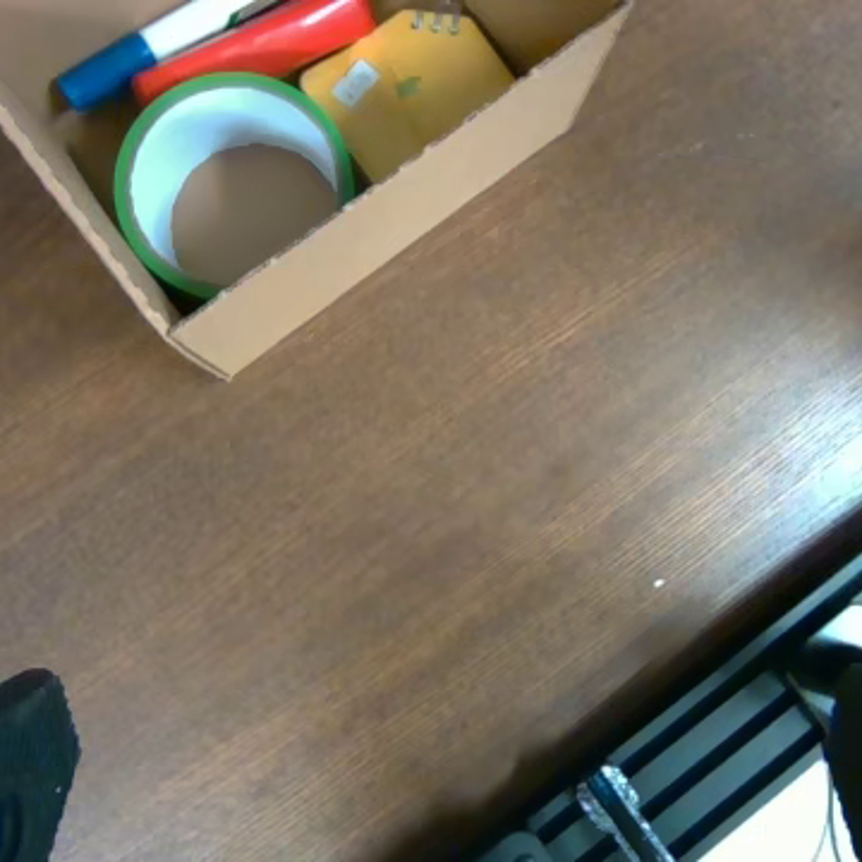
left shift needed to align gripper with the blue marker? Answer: yes
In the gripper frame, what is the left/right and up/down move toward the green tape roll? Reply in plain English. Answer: Aligning the claw with the green tape roll in the gripper frame takes 0.096 meters left and 0.051 meters up.
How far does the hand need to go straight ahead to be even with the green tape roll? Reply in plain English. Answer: The gripper's remaining advance to be level with the green tape roll is 0.267 meters.
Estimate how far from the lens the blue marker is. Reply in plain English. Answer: The camera is separated from the blue marker by 0.307 meters.
